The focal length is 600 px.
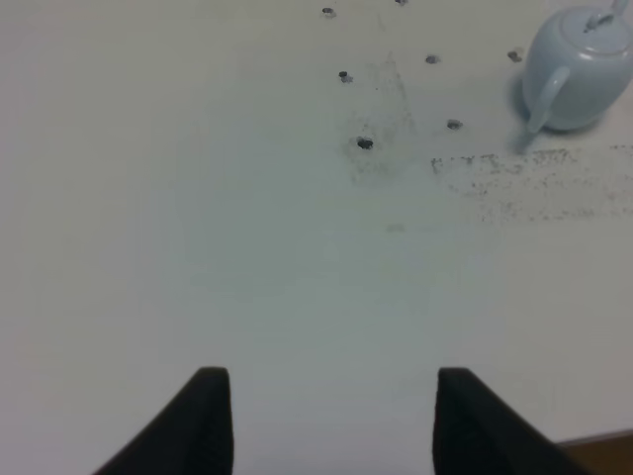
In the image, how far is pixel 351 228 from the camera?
1.305 feet

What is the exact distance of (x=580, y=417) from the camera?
336 mm

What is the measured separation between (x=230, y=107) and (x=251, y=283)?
0.493 ft

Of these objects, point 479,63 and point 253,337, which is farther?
point 479,63

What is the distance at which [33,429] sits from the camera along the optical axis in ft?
1.072

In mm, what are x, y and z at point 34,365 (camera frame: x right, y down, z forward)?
(-164, 71, 345)

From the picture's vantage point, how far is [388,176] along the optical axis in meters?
0.421

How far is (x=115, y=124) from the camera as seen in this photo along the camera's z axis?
1.445 feet

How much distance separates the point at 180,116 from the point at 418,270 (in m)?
0.210

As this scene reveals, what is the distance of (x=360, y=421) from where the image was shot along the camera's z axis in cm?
33.2

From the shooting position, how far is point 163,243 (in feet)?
1.275

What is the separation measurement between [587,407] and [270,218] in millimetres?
221

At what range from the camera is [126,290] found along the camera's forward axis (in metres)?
0.371

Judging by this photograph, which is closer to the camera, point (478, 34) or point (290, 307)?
point (290, 307)

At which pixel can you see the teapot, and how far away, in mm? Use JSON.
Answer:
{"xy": [579, 63], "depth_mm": 383}

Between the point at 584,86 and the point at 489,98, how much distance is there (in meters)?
0.082

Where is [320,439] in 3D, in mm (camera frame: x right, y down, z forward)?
(0, 107, 326)
